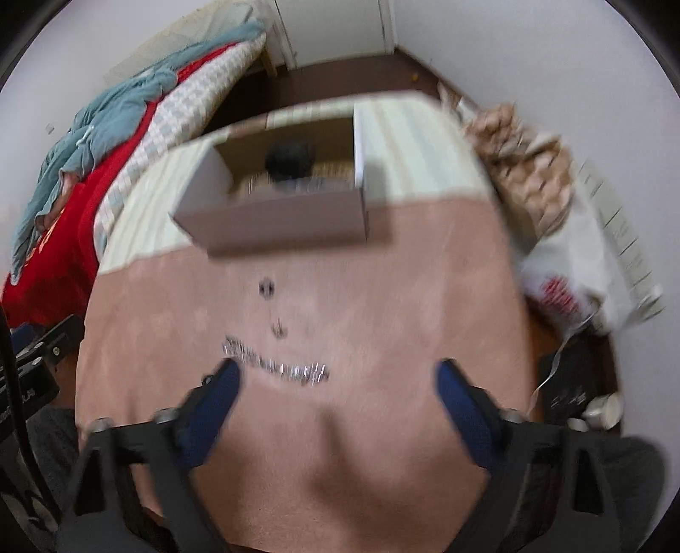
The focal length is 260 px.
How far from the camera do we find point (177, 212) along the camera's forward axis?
0.707 feet

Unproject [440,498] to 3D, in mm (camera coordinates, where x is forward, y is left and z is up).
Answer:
(139, -76, -157)

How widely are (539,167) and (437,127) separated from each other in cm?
45.5

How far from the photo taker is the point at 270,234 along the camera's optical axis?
0.241m

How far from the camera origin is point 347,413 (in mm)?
181

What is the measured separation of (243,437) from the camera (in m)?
0.183

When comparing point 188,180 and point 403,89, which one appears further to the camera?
point 403,89

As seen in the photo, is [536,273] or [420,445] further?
[536,273]

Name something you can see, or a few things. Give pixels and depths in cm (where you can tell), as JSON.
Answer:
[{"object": "silver chain bracelet", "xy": [275, 367]}, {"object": "white bag", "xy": [587, 281]}, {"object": "pink cloth", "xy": [383, 319], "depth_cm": 20.7}, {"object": "open cardboard box", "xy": [281, 213], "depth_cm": 21.2}]

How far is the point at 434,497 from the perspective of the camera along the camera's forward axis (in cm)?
14.0

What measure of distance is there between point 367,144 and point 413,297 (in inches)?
8.47

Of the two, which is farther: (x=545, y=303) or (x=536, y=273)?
(x=536, y=273)

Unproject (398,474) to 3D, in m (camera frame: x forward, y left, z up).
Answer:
(0.154, -0.044, -0.137)

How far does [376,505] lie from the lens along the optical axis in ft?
0.476

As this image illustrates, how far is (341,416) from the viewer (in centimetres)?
18.1

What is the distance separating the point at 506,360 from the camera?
0.174 m

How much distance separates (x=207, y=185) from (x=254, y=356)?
0.201 meters

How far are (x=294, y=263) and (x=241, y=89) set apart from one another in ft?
7.543
